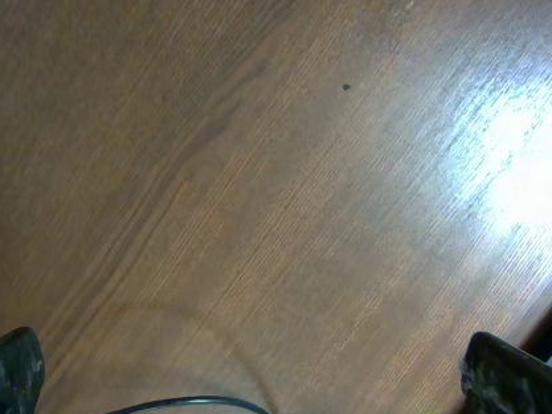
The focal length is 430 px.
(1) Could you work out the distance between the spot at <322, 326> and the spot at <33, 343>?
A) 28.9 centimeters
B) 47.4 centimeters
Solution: A
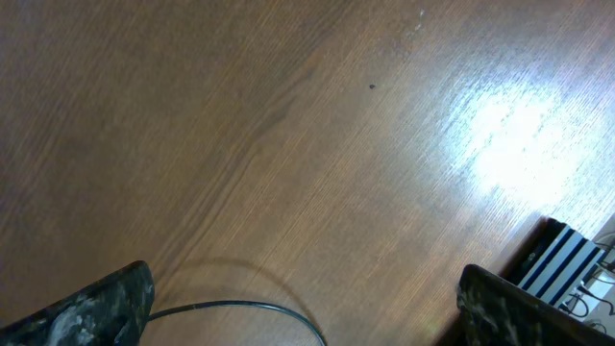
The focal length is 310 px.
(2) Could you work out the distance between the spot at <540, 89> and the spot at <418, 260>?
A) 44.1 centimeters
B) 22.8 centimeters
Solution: B
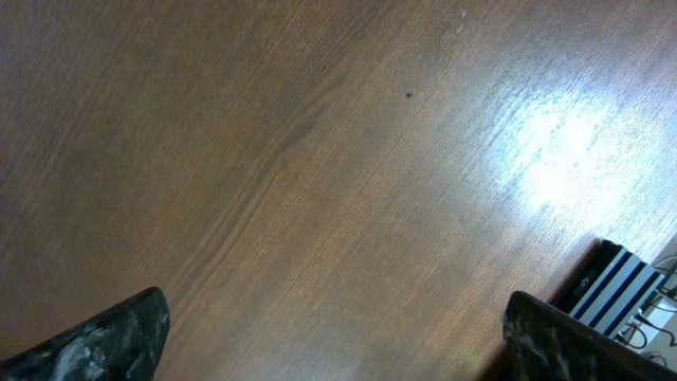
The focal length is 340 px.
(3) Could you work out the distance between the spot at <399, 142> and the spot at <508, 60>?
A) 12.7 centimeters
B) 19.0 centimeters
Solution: A
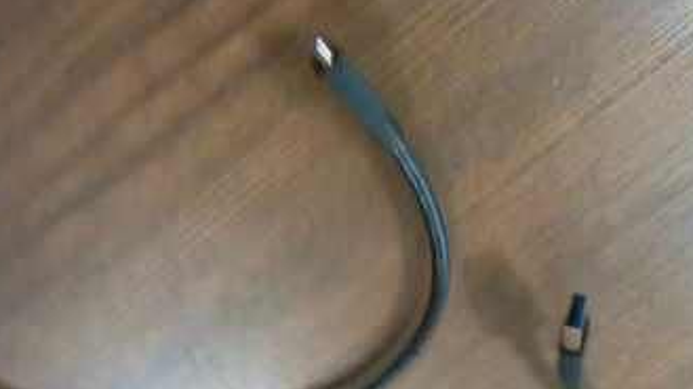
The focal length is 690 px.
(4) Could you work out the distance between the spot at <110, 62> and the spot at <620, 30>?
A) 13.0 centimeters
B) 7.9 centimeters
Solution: A
